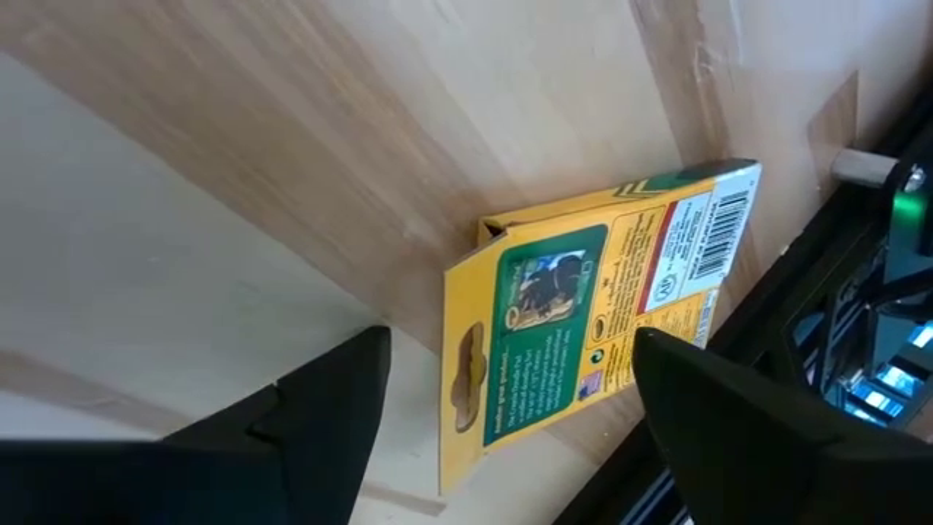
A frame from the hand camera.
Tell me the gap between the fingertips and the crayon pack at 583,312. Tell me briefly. Measured at the fingertips, my distance to the crayon pack at 583,312 is 3.0 centimeters.
